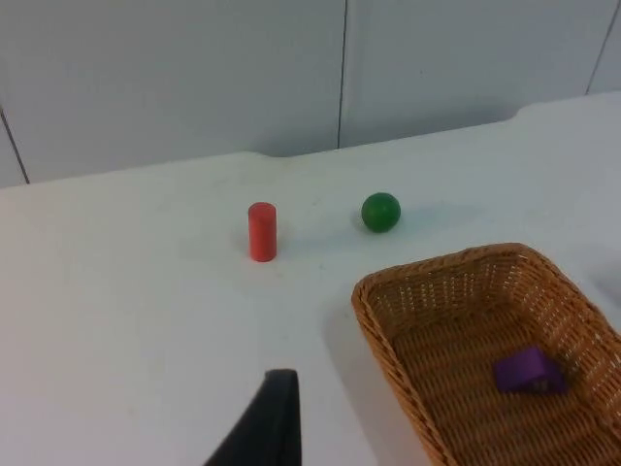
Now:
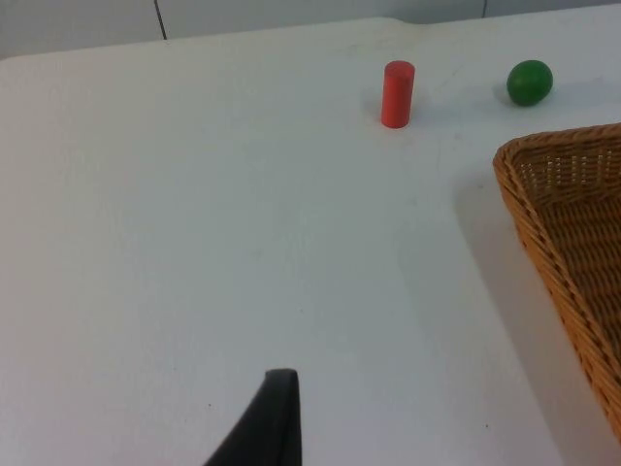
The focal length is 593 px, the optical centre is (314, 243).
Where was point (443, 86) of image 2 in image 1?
[306, 217]
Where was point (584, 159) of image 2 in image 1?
[432, 286]
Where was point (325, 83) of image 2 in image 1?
[194, 220]
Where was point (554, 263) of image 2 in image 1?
[411, 398]
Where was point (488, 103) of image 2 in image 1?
[347, 231]
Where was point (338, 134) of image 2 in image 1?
[209, 272]
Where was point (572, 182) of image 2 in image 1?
[425, 307]
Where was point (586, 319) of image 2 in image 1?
[443, 454]
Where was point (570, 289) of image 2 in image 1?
[426, 424]
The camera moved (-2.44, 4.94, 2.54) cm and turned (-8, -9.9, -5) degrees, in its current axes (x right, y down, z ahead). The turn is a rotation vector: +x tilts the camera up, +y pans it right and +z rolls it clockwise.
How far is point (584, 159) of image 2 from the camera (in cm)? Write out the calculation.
Same point in image 1: (432, 286)
Lens distortion: small
Without the rotation = (432, 286) rotated by (8, 9.9, 5) degrees = (542, 218)
Parallax in y = 218 - 159 = 59 px
Pixels from centre = 218 - 243 = -25 px
Depth = (focal length * move down - pixels from centre * move ahead) / parallax = (593 * 4.94 - (-25) * 2.54) / 59 = (2929.42 - (-63.5)) / 59 = 2992.92 / 59 = 50.7 cm
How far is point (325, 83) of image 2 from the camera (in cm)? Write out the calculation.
Same point in image 1: (194, 220)
Lens distortion: small
Without the rotation = (194, 220) rotated by (8, 9.9, 5) degrees = (303, 131)
Parallax in y = 131 - 83 = 48 px
Pixels from centre = 131 - 243 = -112 px
Depth = (focal length * move down - pixels from centre * move ahead) / parallax = (593 * 4.94 - (-112) * 2.54) / 48 = (2929.42 - (-284.48)) / 48 = 3213.9 / 48 = 67.0 cm
